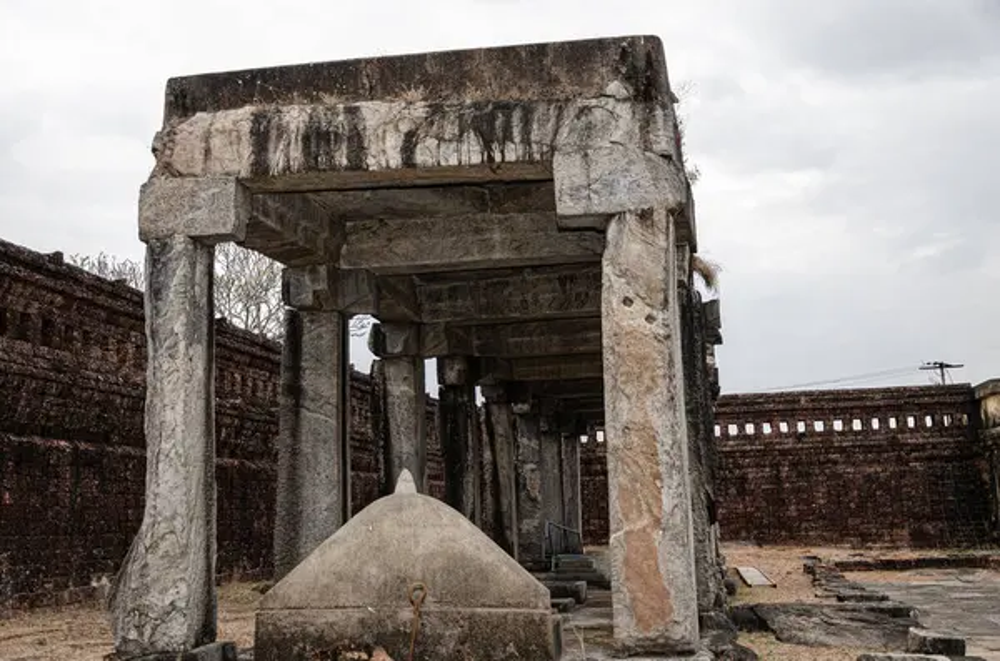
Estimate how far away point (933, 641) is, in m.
7.229
